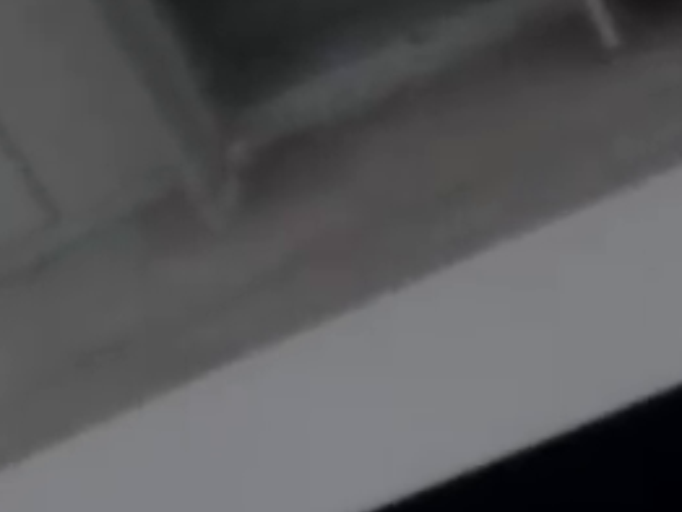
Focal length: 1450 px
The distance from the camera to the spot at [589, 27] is 3.413 m.
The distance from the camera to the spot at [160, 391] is 2.822 m.
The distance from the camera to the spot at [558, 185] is 2.785 m.
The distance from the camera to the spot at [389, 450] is 0.898 m.
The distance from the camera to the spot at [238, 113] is 3.776 m.
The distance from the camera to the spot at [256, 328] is 2.855 m.
